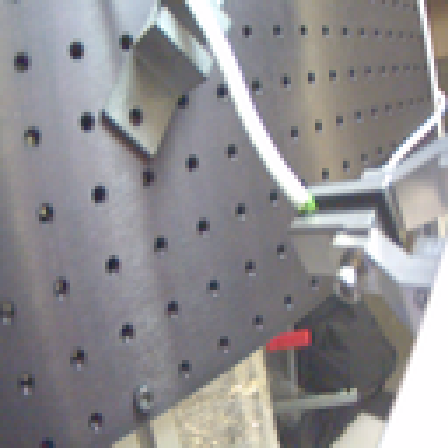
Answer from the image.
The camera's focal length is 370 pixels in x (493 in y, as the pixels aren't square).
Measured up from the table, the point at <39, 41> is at 0 cm.
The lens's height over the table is 16 cm.
